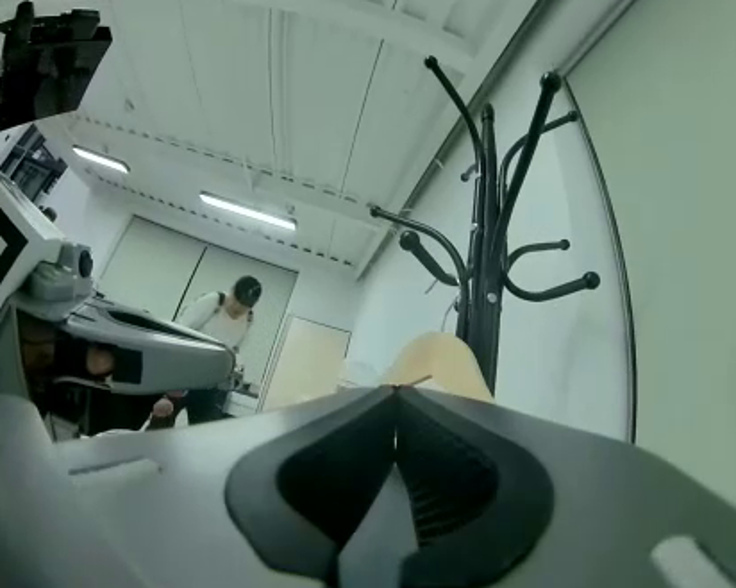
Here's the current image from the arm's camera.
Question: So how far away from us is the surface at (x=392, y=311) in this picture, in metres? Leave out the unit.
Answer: 2.32

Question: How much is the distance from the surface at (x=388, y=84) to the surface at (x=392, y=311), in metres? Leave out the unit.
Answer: 1.75

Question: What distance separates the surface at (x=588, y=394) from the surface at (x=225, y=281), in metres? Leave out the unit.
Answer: 5.03

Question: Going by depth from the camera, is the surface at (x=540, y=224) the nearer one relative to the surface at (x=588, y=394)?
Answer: no

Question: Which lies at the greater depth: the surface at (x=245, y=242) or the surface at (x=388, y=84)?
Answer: surface at (x=245, y=242)

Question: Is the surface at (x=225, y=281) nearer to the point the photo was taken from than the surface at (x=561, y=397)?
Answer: no

